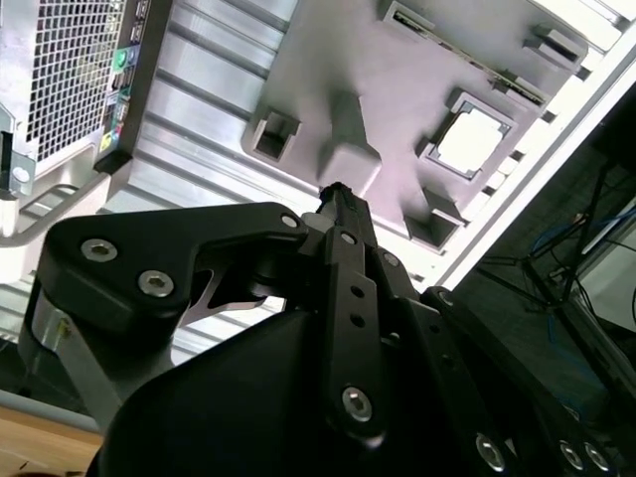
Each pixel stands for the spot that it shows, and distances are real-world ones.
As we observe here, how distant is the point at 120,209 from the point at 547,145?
41.6 centimetres

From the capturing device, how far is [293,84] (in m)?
0.33

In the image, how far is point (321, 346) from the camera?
0.254ft

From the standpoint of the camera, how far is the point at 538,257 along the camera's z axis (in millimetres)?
1260

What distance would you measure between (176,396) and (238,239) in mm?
47

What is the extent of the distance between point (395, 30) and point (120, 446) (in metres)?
0.32

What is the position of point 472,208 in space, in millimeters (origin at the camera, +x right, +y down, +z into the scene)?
(153, -27, 387)

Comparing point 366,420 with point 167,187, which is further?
point 167,187

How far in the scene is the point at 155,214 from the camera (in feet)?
0.31

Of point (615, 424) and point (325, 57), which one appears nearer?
point (325, 57)

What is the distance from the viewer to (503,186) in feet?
1.23

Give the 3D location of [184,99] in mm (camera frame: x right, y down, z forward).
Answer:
(-115, -118, 342)

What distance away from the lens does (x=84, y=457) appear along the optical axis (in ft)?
2.82

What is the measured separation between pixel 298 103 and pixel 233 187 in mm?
106

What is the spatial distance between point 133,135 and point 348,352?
332 millimetres

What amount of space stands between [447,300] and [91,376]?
3.76 inches

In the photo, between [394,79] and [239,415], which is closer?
[239,415]

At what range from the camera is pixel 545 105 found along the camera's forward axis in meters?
0.30

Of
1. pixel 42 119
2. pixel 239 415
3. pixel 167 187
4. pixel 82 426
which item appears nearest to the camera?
pixel 239 415

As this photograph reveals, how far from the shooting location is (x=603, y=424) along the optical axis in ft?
6.10

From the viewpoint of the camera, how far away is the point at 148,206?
39.9 centimetres

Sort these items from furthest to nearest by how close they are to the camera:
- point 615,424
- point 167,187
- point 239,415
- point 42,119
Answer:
point 615,424 > point 167,187 > point 42,119 > point 239,415

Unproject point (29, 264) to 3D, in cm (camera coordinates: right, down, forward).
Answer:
(-18.2, 1.9, 24.7)
